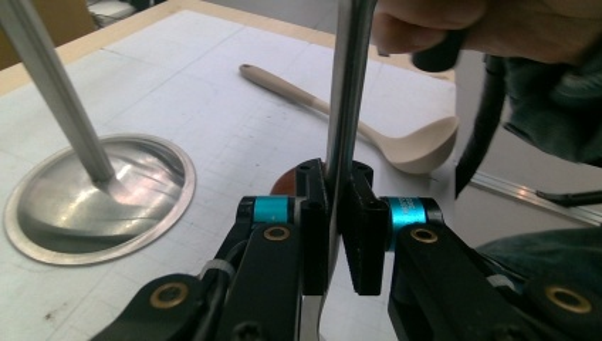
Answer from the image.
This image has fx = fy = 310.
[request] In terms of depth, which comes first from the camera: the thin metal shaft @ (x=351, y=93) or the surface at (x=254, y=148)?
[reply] The thin metal shaft @ (x=351, y=93)
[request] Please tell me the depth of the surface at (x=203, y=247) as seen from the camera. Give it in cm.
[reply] 24.6 cm
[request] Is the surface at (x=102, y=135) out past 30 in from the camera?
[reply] No
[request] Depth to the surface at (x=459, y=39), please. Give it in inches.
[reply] 5.9 in
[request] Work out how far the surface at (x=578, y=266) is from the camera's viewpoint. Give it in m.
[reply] 0.320 m
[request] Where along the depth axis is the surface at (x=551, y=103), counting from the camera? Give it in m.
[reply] 0.182 m
